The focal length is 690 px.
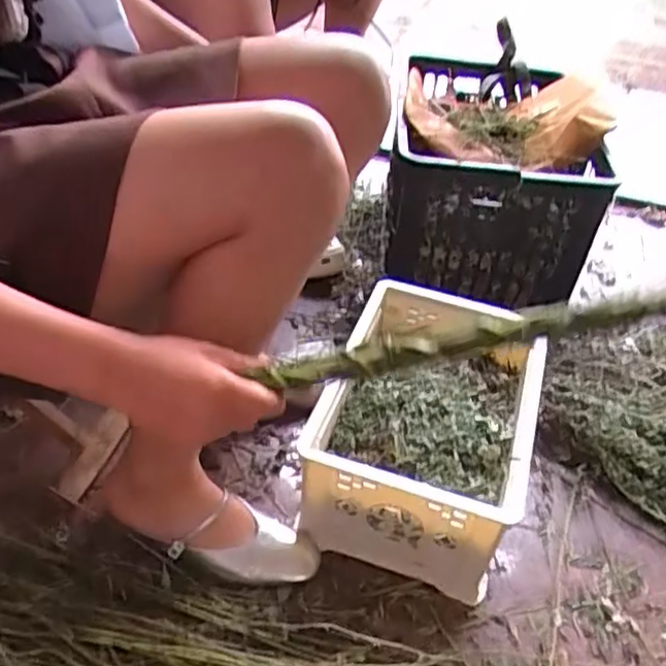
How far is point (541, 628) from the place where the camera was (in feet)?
2.47

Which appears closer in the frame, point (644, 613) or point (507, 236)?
point (644, 613)

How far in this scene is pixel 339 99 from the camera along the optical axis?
0.76 meters

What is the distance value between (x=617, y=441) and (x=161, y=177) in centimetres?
69.0

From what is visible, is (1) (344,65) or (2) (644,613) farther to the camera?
(2) (644,613)

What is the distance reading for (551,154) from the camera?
1.09 meters

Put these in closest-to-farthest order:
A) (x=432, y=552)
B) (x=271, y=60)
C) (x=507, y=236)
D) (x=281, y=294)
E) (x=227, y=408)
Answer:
(x=227, y=408) < (x=281, y=294) < (x=271, y=60) < (x=432, y=552) < (x=507, y=236)

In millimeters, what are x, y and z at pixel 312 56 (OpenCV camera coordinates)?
(-20, -272, 680)

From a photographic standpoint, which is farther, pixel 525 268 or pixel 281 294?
pixel 525 268

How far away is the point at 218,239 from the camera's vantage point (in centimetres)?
55.6

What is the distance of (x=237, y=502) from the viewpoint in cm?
78.1

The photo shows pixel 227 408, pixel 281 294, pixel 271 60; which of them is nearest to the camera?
pixel 227 408

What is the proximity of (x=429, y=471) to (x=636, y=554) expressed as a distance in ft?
0.97

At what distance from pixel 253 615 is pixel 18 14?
0.64 m

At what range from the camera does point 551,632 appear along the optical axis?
2.457 ft

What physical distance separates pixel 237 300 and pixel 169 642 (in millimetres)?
337

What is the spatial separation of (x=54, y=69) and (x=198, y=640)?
58.3 centimetres

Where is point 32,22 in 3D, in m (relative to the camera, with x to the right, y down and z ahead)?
(-0.292, -0.302, 0.673)

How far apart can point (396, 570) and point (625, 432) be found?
0.36 m

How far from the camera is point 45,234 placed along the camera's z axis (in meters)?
0.58

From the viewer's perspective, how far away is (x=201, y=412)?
1.583 feet

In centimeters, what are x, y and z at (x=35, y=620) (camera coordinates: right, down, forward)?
(-28.1, 27.2, 65.5)

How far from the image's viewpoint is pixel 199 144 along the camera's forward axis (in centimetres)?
51.5
